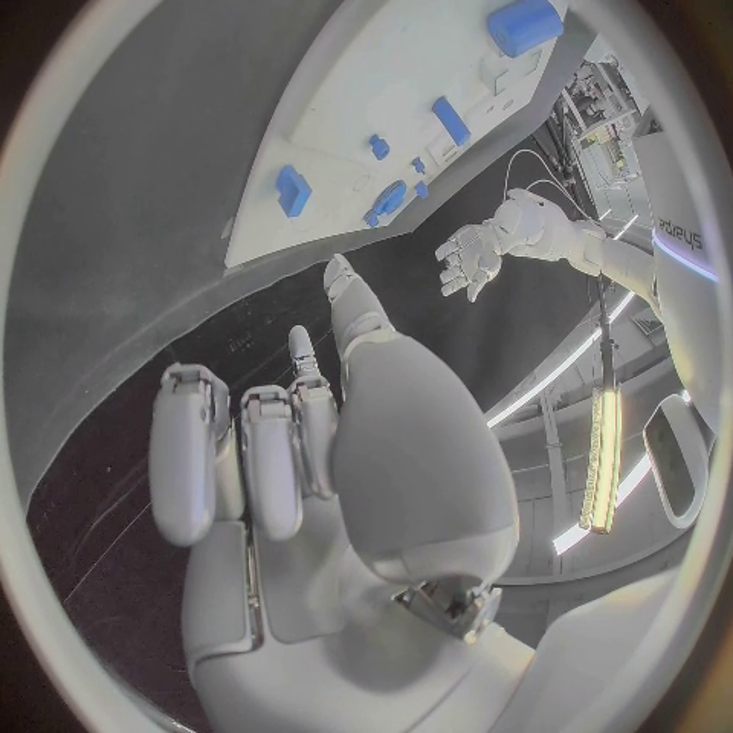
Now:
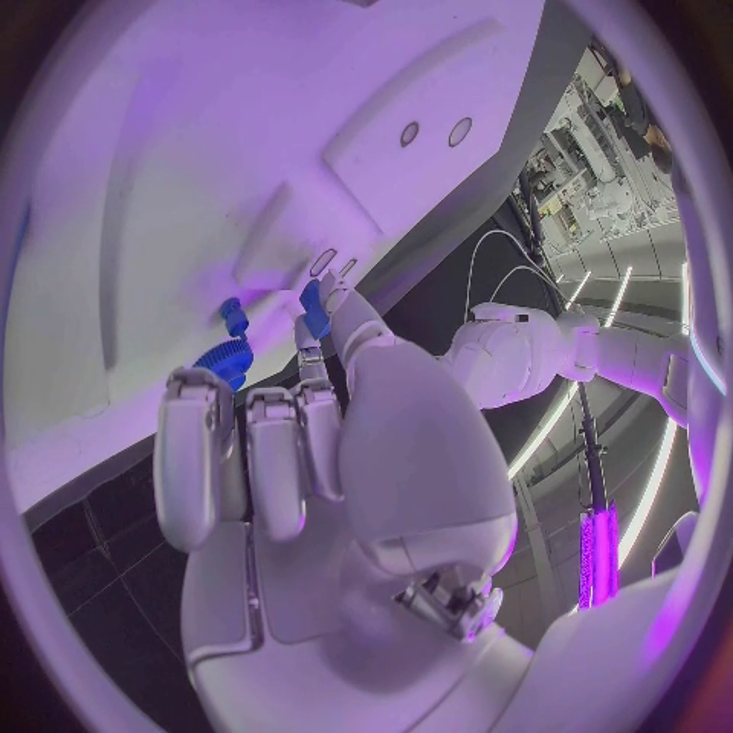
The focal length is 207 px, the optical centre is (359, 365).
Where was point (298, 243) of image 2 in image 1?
[444, 142]
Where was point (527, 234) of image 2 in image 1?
[561, 156]
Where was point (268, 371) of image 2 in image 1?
[384, 220]
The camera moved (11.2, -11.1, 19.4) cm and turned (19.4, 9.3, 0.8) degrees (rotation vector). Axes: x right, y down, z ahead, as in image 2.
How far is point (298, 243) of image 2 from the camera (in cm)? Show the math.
Same point in image 1: (444, 142)
Lens distortion: too large to triangulate
Depth by eye: about 11.0 cm
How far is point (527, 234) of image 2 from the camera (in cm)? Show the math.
Same point in image 1: (561, 156)
Lens distortion: too large to triangulate
Depth by eye: about 48.2 cm
